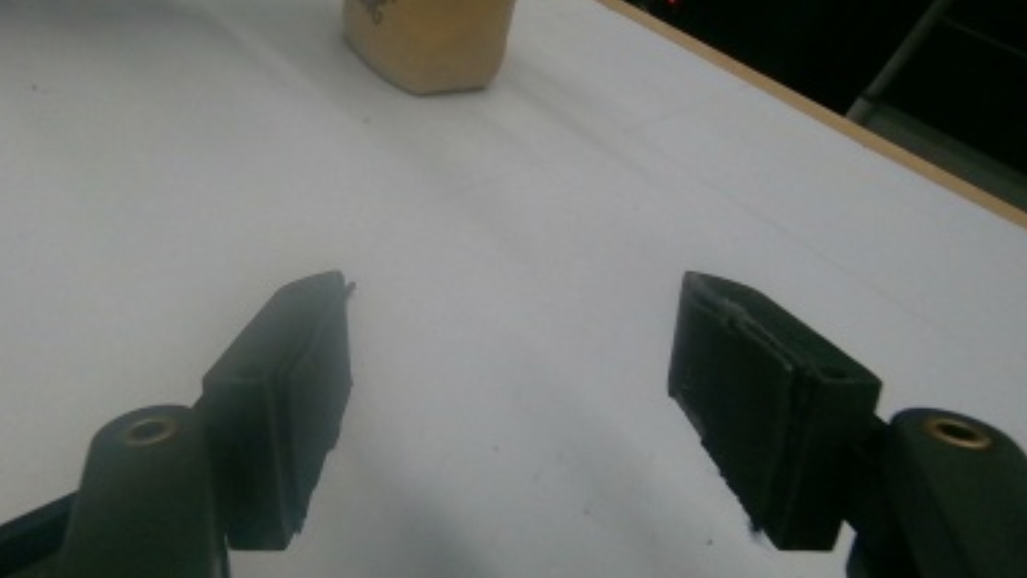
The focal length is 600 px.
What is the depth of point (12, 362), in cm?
13.9
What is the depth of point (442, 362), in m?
0.168
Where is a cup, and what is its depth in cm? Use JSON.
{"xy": [431, 17], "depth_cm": 25.1}
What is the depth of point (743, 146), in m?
0.316
